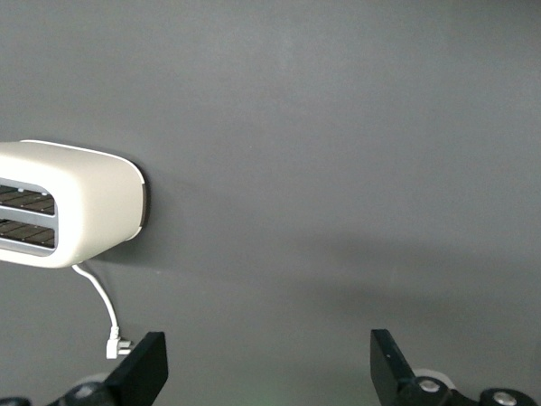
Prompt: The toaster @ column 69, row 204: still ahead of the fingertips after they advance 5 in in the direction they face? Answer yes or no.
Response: yes

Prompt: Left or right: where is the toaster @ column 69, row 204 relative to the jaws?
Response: Left.

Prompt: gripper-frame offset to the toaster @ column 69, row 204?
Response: Left 9.8 in, up 2.4 in and forward 9.6 in.

